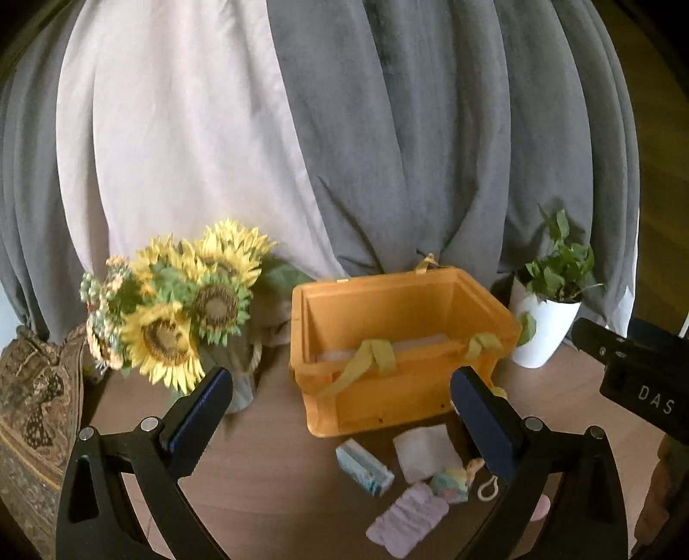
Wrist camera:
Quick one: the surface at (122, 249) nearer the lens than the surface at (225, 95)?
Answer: No.
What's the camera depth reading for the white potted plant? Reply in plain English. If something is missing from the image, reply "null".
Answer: 0.332 m.
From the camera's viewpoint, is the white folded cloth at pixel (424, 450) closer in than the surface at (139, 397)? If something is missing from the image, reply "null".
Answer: Yes.
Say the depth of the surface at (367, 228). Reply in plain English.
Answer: The depth is 0.413 m.
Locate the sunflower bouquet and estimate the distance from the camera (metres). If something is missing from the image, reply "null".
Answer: (181, 310), 0.203 m
